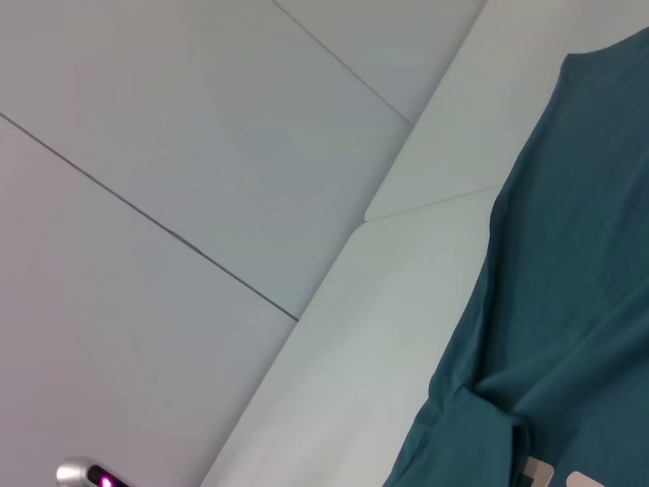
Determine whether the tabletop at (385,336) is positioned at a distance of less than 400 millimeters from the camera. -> no
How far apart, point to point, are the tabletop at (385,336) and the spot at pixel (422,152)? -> Around 356 millimeters.
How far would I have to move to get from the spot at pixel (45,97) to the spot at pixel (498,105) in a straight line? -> About 583 millimeters apart.
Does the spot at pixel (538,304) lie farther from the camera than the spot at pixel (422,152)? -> no
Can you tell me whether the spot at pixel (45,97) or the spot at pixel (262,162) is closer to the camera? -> The spot at pixel (45,97) sits closer.
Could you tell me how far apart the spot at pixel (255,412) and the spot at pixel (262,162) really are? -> I get 360 millimeters.
